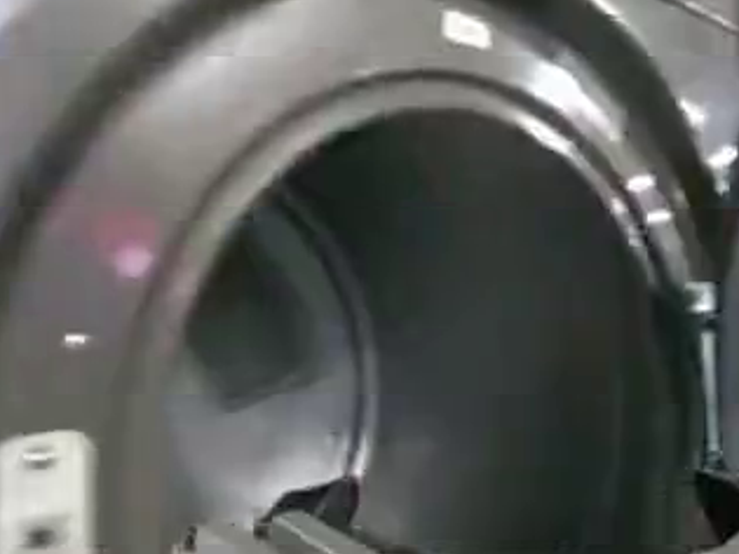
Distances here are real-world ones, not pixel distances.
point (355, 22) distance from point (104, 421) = 22.5 centimetres
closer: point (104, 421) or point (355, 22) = Point (104, 421)
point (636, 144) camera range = 54.2 centimetres
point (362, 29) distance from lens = 40.9 centimetres
